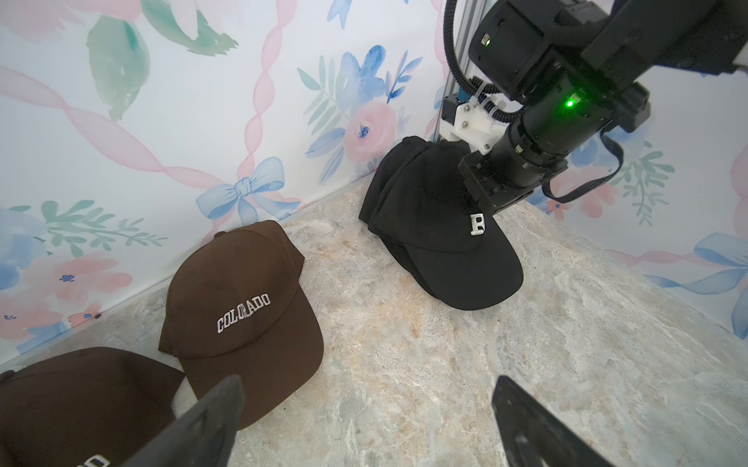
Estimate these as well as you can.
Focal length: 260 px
> Does the distance from the fingertips to the brown cap at (240, 323), in a straight line, come to more than 50 centimeters? Yes or no?
no
> Hey, the gripper's getting a bit close to the black cap at (450, 244) — which way should it scoot sideways to back off?
left
> In the image, going from the brown cap at (240, 323) to the black cap at (450, 244), is the direction up or down?
up
